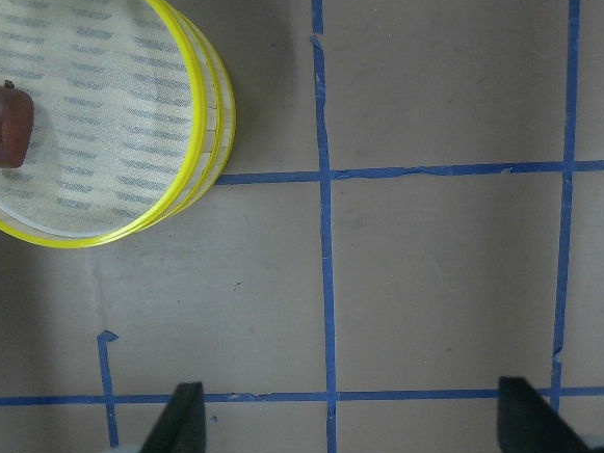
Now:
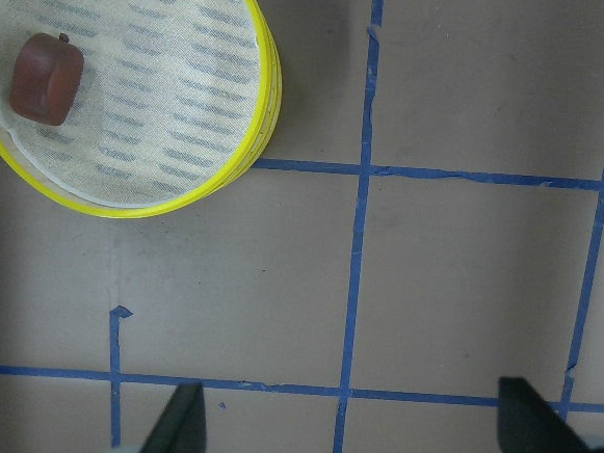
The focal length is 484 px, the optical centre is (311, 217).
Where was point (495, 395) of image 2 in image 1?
[483, 387]
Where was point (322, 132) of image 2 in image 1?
[279, 143]
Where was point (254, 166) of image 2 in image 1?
[217, 183]
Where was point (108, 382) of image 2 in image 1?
[103, 405]
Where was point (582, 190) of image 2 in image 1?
[546, 173]
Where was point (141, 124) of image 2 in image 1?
[94, 155]
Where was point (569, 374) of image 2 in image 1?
[556, 359]
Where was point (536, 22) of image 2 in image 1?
[477, 11]
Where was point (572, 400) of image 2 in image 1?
[562, 385]
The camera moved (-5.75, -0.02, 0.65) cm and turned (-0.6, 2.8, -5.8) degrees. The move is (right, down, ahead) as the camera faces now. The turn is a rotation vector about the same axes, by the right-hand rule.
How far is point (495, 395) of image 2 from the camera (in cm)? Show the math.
In image 1: (483, 387)
Lens distortion: small
Without the rotation = (483, 387) rotated by (0.6, -2.8, 5.8) degrees = (439, 394)
Parallax in x = 439 - 495 = -56 px
Pixels from centre = 439 - 311 = 128 px
Depth = (focal length · move right - pixels from centre · move ahead) / parallax = (484 · (-5.75) - 128 · 0.65) / (-56) = (-2783 - 83.2) / (-56) = -2866.2 / (-56) = 51.2 cm
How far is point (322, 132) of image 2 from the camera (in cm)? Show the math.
In image 1: (279, 143)
Lens distortion: small
Without the rotation = (279, 143) rotated by (0.6, -2.8, 5.8) degrees = (263, 133)
Parallax in x = 263 - 322 = -59 px
Pixels from centre = 263 - 311 = -48 px
Depth = (focal length · move right - pixels from centre · move ahead) / parallax = (484 · (-5.75) - (-48) · 0.65) / (-59) = (-2783 - (-31.2)) / (-59) = -2751.8 / (-59) = 46.6 cm
